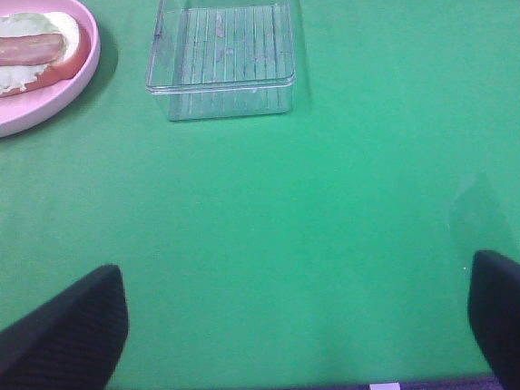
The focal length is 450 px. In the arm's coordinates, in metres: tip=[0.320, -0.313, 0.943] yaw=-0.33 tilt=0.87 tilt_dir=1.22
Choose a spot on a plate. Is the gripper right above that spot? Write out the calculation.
Plate: at (24, 110)
Spot straight below the gripper: (277, 373)
Error right in the picture ≈ -0.242 m
Error up in the picture ≈ 0.236 m
Picture right, in the arm's axes = (cos(yaw), sin(yaw)) = (cos(-0.33), sin(-0.33)) = (0.946, -0.324)
Picture up, in the arm's axes = (-sin(yaw), cos(yaw)) = (0.324, 0.946)
Move = error right * picture right + error up * picture up = -0.242 * (0.946, -0.324) + 0.236 * (0.324, 0.946) = (-0.152, 0.302) m
Goal = tip + move = (0.320, -0.313) + (-0.152, 0.302) = (0.168, -0.011) m
Length of the move = sqrt((-0.152)^2 + 0.302^2) = 0.338 m
Lined up (within 0.02 m)? 0.338 >= 0.02, so no
